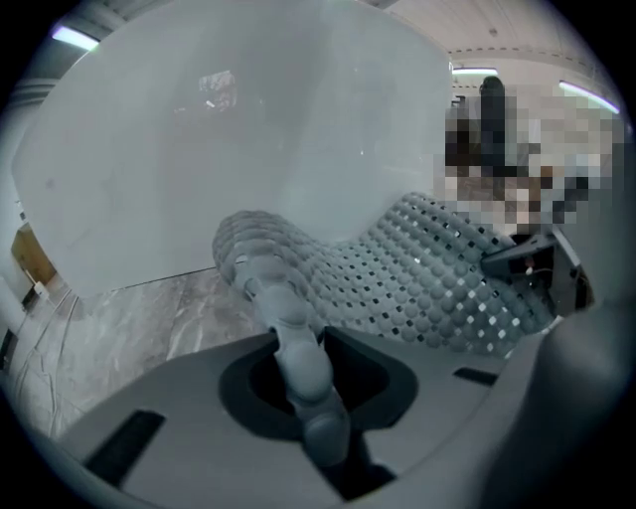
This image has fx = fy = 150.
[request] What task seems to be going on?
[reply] A gripper seems to be handling a bumpy mat beside a large white tub-like object.
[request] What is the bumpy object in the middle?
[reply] A grey mat with holes
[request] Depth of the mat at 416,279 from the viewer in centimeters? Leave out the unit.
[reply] 20.0
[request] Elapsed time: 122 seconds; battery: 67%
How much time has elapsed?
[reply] 122 seconds
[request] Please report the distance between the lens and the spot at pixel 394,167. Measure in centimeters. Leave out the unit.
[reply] 29.0
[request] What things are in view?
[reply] A grey bumpy mat, a large glossy white surface, a marbled floor, ceiling lights and part of the gripper.
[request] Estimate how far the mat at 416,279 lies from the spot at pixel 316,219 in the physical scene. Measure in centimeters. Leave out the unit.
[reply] 21.2
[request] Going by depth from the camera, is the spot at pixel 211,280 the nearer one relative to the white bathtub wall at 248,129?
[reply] No.
